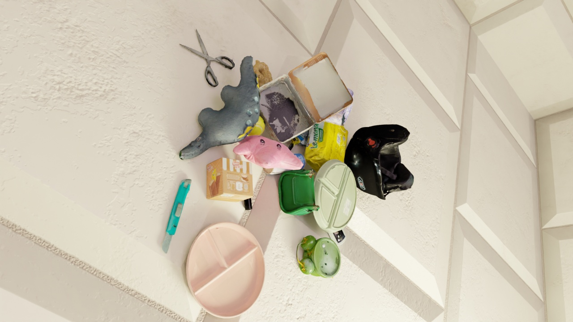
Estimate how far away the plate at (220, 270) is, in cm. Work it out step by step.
Opposite edges: (225, 222), (225, 318)
Actual size ≈ 23.6 cm
Apparent size = 318 - 222 = 96 px
Focal length ≈ 410 px
Distance = focal length * actual size / apparent size = 410 * 23.6 / 96 = 100.8 cm
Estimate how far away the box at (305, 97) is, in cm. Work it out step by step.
Opposite edges: (262, 134), (346, 87)
Actual size ≈ 28.3 cm
Apparent size = sqrt((346 - 262)^2 + (134 - 87)^2) = 96 px
Distance = focal length * actual size / apparent size = 410 * 28.3 / 96 = 120.9 cm
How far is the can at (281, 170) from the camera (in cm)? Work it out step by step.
Opposite edges: (263, 169), (305, 160)
Actual size ≈ 12.7 cm
Apparent size = sqrt((305 - 263)^2 + (169 - 160)^2) = 43 px
Distance = focal length * actual size / apparent size = 410 * 12.7 / 43 = 121.1 cm
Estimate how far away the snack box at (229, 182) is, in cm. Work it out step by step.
Opposite edges: (206, 179), (252, 179)
Actual size ≈ 11.9 cm
Apparent size = 252 - 206 = 46 px
Distance = focal length * actual size / apparent size = 410 * 11.9 / 46 = 106.1 cm
